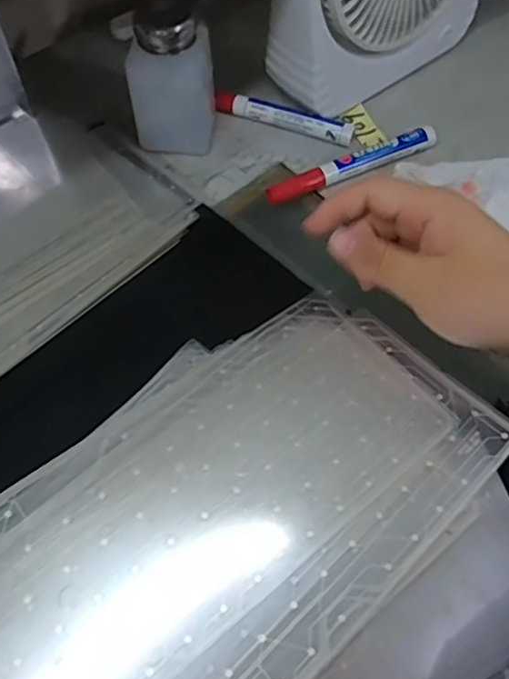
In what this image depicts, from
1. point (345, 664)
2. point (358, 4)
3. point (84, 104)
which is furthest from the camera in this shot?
point (84, 104)

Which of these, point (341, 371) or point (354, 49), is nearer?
point (341, 371)

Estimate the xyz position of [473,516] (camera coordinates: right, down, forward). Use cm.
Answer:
(10.4, 8.4, 28.3)

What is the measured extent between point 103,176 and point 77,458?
20.6cm

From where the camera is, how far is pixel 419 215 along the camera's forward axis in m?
0.292

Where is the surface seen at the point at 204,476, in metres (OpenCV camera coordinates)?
(-0.024, 0.066, 0.291)

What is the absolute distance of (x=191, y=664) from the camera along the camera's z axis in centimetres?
25.3

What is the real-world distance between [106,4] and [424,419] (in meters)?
0.525

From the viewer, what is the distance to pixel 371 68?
0.461 metres

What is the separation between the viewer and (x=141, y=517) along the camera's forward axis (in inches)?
11.05

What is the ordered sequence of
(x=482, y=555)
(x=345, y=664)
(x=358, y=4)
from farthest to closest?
(x=358, y=4) → (x=482, y=555) → (x=345, y=664)

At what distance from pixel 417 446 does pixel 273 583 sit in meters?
0.097

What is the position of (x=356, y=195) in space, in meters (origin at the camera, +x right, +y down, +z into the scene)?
(0.055, -0.077, 0.310)

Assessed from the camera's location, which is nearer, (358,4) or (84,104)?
(358,4)

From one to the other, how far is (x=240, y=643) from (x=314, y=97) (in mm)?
364

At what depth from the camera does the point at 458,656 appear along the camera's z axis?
271 millimetres

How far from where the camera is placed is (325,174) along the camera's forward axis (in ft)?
1.399

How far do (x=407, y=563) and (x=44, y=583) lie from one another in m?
0.162

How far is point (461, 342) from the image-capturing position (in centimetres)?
29.6

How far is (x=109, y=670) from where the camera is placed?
252mm

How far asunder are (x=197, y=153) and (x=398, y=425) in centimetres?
26.1

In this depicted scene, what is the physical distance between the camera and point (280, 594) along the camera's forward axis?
0.265m

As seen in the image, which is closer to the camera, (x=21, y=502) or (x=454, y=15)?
(x=21, y=502)
